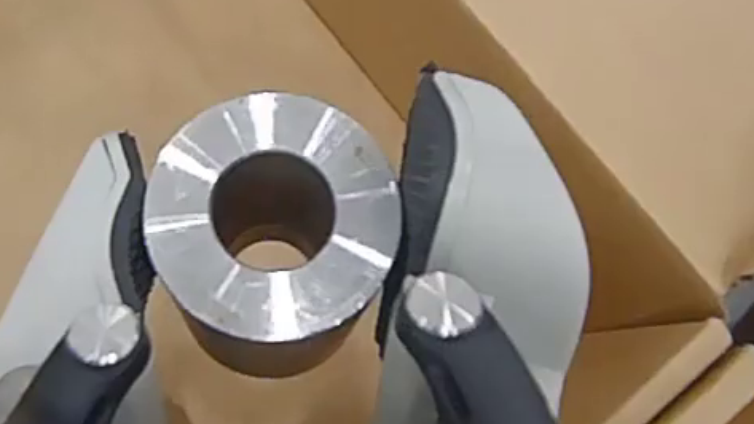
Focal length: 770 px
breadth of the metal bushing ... 4 cm.
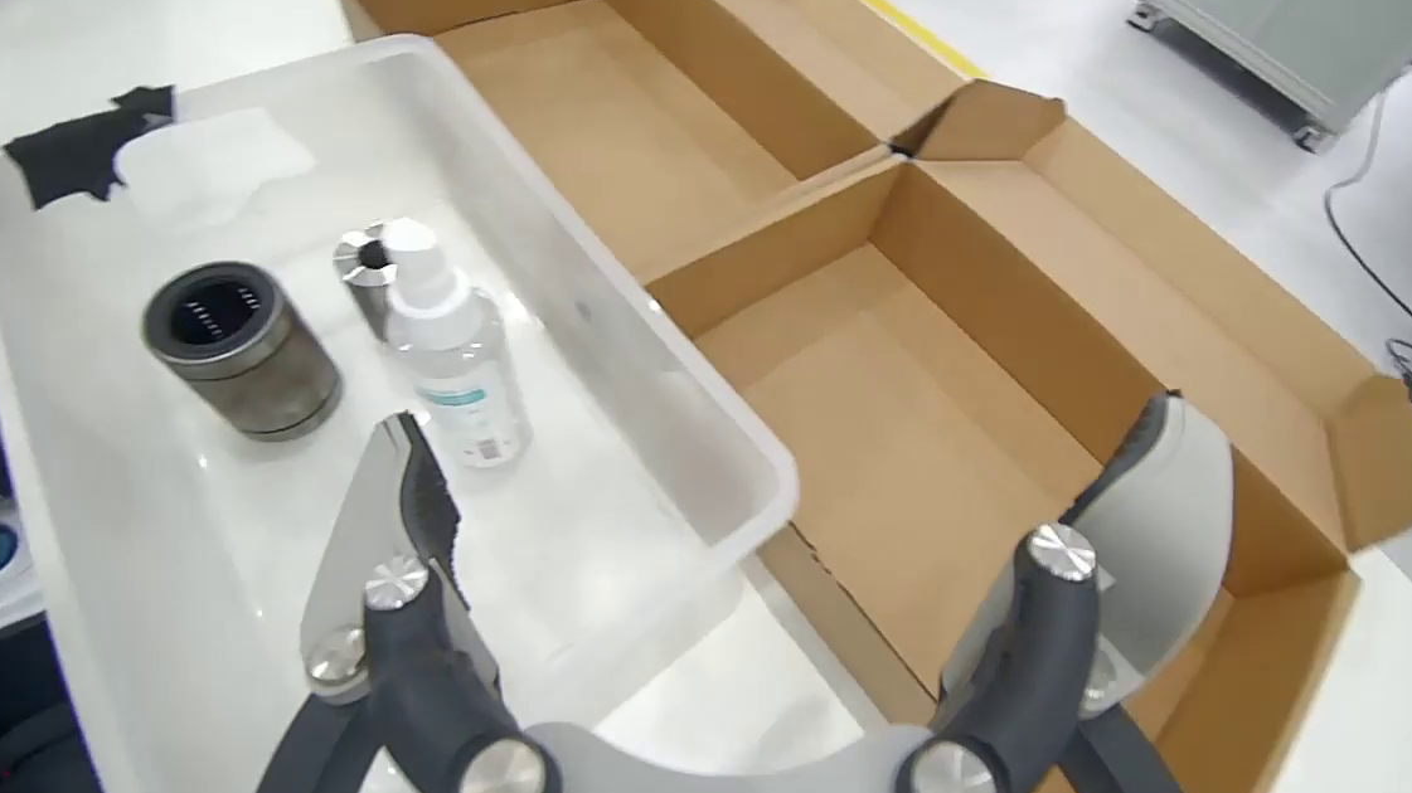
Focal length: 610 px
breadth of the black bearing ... 5 cm.
